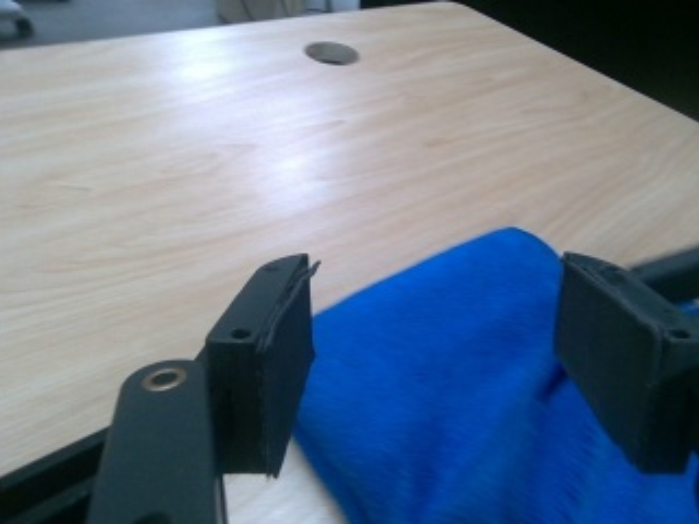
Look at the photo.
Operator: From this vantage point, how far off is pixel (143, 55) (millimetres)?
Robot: 383
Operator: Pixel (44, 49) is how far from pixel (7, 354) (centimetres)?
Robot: 28.3
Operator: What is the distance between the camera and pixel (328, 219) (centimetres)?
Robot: 26.9
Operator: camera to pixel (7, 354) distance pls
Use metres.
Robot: 0.193
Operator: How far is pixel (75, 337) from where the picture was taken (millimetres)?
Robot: 201
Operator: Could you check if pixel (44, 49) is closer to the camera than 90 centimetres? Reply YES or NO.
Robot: YES
